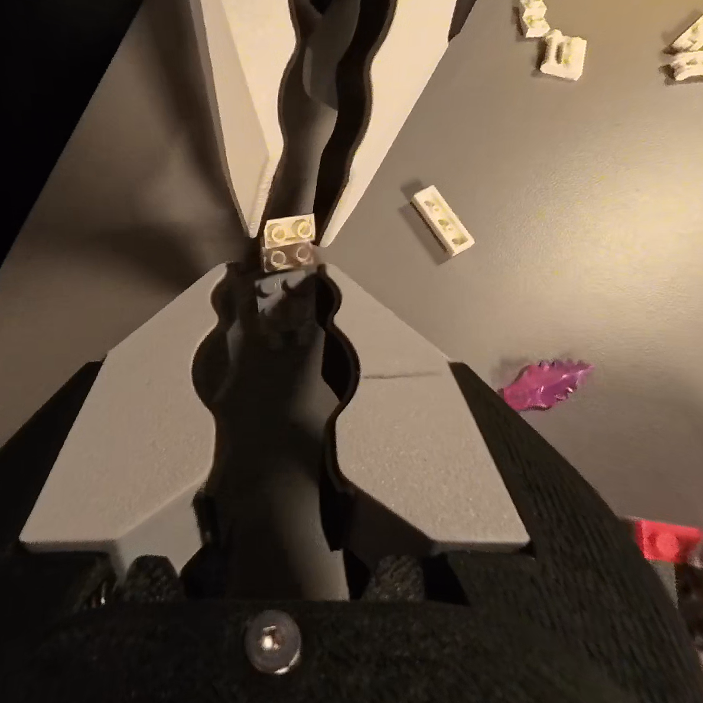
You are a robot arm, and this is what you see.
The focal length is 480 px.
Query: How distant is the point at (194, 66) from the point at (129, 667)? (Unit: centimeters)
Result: around 18 centimeters
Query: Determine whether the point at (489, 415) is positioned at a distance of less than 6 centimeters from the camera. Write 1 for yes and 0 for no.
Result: 0
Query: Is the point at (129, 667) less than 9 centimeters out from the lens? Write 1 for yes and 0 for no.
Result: 1
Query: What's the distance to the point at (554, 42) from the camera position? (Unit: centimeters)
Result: around 18 centimeters
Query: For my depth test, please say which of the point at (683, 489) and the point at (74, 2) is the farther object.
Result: the point at (74, 2)
